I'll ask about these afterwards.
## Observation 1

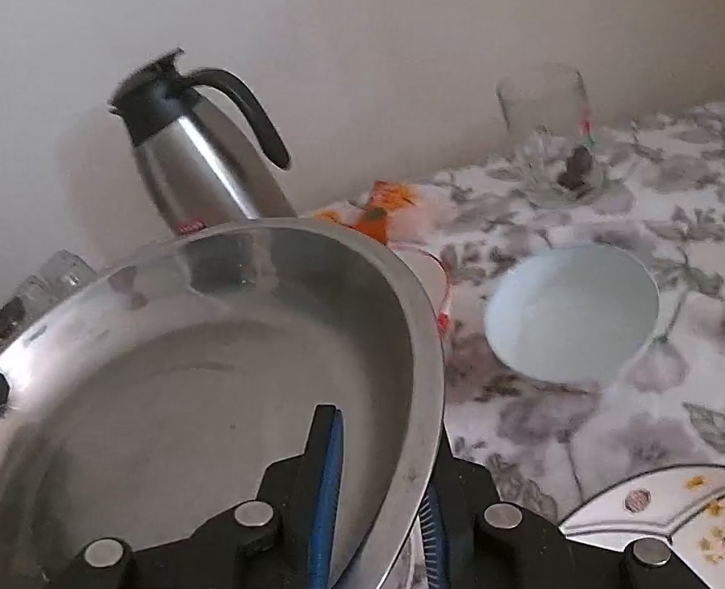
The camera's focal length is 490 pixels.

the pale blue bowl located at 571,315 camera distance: 13 inches
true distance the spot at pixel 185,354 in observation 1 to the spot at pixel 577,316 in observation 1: 10 inches
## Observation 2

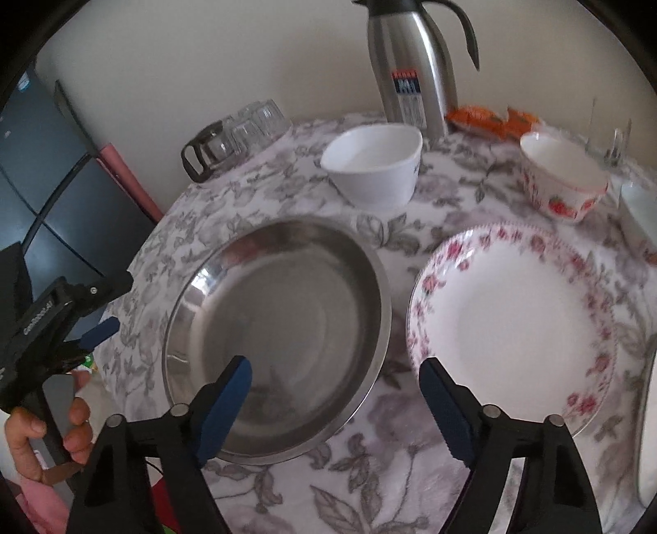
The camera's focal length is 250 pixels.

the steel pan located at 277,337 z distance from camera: 9 inches
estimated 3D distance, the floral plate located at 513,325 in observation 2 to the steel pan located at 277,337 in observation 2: 8 inches
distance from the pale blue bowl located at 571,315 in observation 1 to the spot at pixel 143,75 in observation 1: 17 inches
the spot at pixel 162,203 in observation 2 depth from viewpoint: 44 inches
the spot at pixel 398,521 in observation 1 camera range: 3 inches
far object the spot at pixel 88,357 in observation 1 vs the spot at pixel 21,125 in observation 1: the spot at pixel 21,125 in observation 1
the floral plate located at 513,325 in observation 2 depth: 6 inches
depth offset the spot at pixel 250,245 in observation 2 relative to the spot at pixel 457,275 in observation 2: 3 inches
